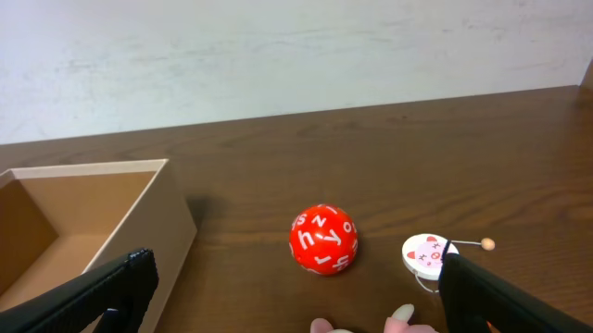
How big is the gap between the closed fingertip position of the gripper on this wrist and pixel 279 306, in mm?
191

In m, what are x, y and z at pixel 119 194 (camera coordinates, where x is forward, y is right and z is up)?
(0.327, -0.190, -0.032)

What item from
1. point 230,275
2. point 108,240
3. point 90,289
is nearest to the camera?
point 90,289

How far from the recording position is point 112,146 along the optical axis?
57.7cm

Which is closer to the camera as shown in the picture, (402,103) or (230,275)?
(230,275)

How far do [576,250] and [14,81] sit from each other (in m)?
0.901

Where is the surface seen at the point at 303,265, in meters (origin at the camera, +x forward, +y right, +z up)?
(0.264, 0.008, -0.088)

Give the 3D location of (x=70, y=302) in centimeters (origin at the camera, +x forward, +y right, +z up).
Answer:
(6.2, -4.6, -2.8)

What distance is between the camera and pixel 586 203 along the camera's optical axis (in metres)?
0.325

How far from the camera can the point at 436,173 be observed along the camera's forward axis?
1.310 feet

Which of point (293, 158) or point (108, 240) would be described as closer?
point (108, 240)

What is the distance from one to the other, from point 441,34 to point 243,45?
1.183 feet

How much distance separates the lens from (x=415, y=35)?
54.1 cm

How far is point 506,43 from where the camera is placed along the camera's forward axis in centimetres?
54.8

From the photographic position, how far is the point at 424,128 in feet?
1.665

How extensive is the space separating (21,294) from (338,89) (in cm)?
54.5

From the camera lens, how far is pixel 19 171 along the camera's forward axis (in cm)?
31.8

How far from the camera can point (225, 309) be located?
0.267m

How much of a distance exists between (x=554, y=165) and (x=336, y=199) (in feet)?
0.950

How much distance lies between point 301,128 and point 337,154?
11.7 centimetres

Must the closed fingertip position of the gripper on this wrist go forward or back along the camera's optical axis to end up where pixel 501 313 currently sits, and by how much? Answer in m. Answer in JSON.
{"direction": "back", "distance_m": 0.027}

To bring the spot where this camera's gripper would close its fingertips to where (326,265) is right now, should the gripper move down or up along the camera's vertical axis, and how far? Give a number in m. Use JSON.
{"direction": "down", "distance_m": 0.050}

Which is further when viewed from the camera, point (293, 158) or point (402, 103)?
point (402, 103)

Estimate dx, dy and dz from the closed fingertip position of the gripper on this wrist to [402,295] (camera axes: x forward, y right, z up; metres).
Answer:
(0.164, 0.094, -0.078)

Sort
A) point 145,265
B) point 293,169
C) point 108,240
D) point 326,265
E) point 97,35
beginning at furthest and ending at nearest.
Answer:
1. point 97,35
2. point 293,169
3. point 326,265
4. point 108,240
5. point 145,265

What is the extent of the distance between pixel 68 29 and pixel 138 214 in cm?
49.3

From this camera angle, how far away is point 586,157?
39.4cm
